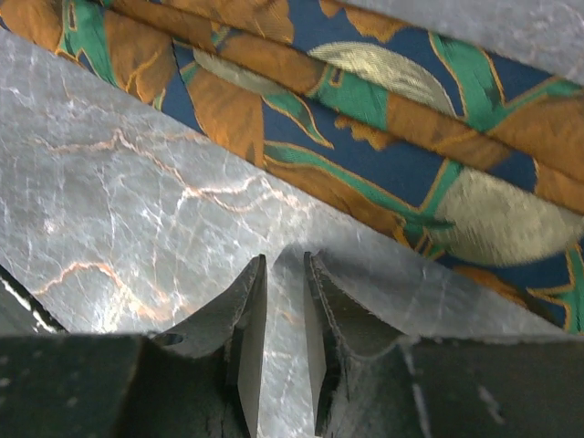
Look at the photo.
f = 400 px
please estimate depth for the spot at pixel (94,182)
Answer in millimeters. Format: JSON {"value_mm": 194}
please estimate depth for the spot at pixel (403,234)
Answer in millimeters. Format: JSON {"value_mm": 131}
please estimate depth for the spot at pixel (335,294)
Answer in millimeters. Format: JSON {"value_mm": 104}
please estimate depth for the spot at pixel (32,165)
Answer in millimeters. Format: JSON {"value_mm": 211}
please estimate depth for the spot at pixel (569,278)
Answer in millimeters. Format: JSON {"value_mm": 111}
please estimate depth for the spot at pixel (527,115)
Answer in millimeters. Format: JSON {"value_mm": 116}
